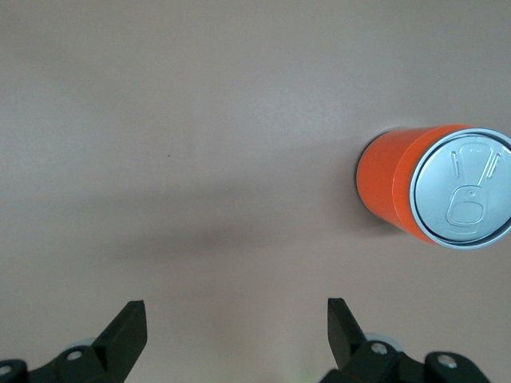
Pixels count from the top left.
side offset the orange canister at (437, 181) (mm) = 254 to the right
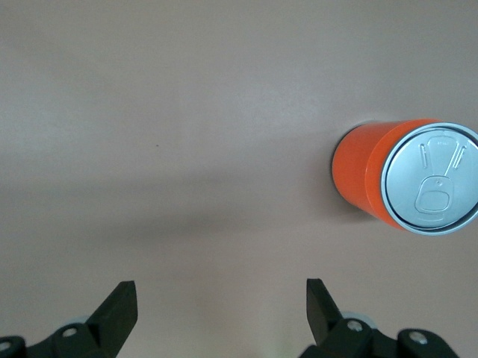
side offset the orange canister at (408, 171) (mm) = 255 to the right
